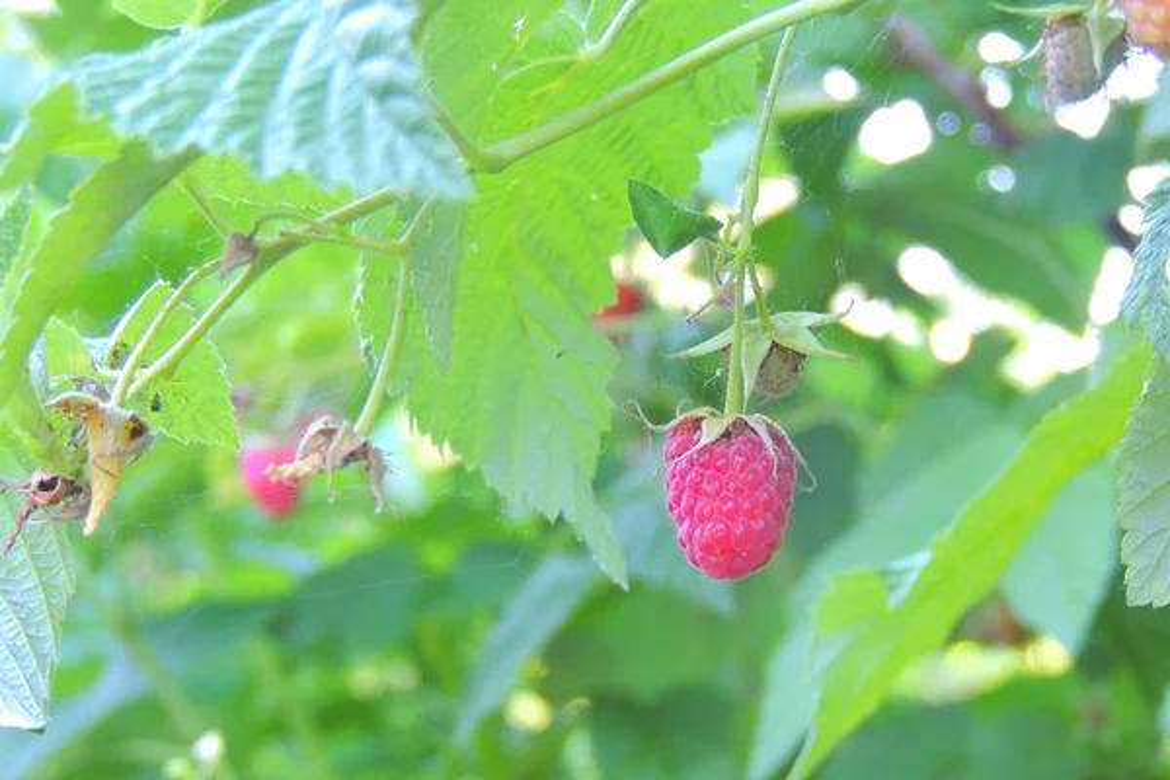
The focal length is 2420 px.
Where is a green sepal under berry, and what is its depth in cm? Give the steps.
Pixel: (779, 334)
Edges: (667, 355), (847, 312)
Size in the image = sqrt((847 - 667)**2 + (355 - 312)**2) = 185 px
Physical size ~ 2.6 cm
Distance from the camera = focal length * physical size / size in the image = 2420 * 2.6 / 185 = 34.0 cm
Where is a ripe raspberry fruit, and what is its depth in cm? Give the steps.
Pixel: (730, 494)
Edges: (730, 426), (730, 578)
Size in the image = 578 - 426 = 152 px
Physical size ~ 2.1 cm
Distance from the camera = focal length * physical size / size in the image = 2420 * 2.1 / 152 = 33.4 cm
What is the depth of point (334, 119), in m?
0.269
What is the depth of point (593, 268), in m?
0.372
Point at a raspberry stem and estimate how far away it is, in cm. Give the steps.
Pixel: (747, 233)
Edges: (728, 416), (786, 30)
Size in the image = sqrt((786 - 728)**2 + (416 - 30)**2) = 390 px
Physical size ~ 5.3 cm
Distance from the camera = focal length * physical size / size in the image = 2420 * 5.3 / 390 = 32.9 cm
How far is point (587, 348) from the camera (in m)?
0.374
